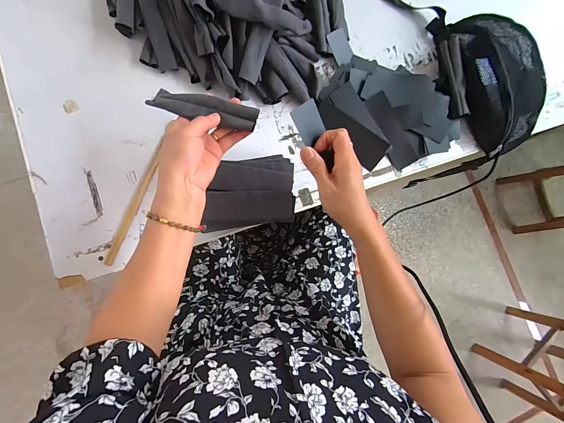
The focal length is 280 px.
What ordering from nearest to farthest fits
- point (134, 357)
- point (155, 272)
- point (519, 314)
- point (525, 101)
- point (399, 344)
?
point (134, 357) < point (155, 272) < point (399, 344) < point (525, 101) < point (519, 314)

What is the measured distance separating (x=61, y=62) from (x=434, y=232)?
1500mm

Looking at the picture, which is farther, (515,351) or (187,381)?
(515,351)

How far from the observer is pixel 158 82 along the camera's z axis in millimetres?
512

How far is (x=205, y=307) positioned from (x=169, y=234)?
17.9 centimetres

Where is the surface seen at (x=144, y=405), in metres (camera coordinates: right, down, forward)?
(-0.121, 0.171, 0.244)

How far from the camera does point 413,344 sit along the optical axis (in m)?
0.351

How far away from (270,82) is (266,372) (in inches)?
17.99

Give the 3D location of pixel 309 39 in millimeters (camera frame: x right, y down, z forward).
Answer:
(54, -331, 534)

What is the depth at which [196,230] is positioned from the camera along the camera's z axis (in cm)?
35.4

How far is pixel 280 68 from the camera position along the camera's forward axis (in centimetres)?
49.6

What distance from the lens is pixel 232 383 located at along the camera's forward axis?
0.238 m

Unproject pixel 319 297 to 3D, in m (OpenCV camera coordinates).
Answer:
(0.066, 0.150, 0.485)

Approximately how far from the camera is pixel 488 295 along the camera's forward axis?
1.438 m

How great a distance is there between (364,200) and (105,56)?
1.718 ft

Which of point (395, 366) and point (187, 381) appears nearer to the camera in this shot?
point (187, 381)

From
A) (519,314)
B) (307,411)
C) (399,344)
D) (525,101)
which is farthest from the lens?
(519,314)

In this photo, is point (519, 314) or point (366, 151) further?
point (519, 314)

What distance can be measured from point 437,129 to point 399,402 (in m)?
0.461

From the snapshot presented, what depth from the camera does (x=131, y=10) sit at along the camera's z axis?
47.9 centimetres

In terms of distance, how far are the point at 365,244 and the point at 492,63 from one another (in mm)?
445

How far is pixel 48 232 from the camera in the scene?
454 millimetres

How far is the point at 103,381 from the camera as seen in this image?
0.766 feet
